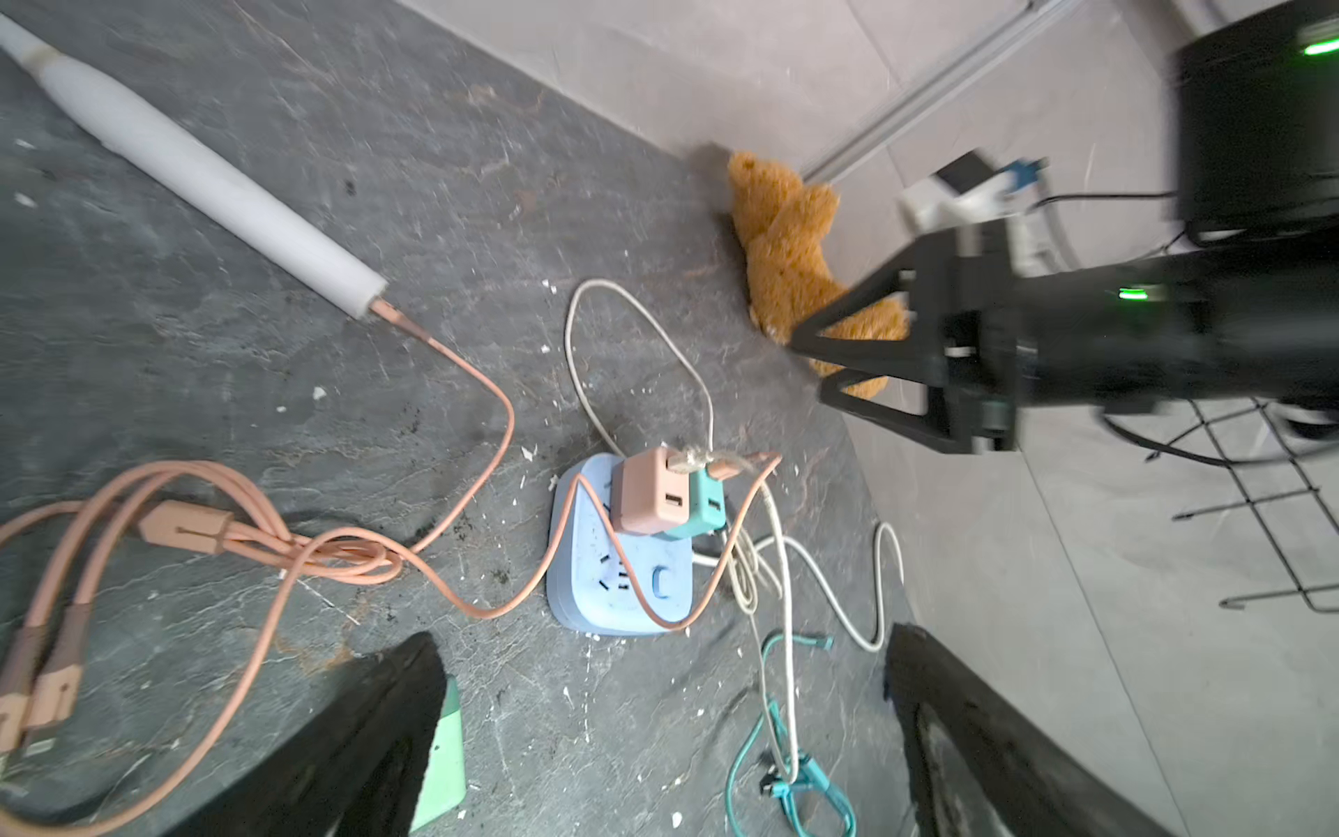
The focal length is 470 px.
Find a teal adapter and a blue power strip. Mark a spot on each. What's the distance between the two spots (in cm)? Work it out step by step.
Teal adapter: at (704, 489), depth ≈ 27.8 cm
Blue power strip: at (593, 600), depth ≈ 25.8 cm
Offset across the image ≈ 8.2 cm
Depth offset = 27.8 - 25.8 = 2.0 cm
Total distance = √(offset across the image² + depth offset²) = √(8.2² + 2.0²) = 8.4 cm
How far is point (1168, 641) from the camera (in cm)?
49.4
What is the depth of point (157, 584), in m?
0.170
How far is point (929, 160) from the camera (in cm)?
64.5
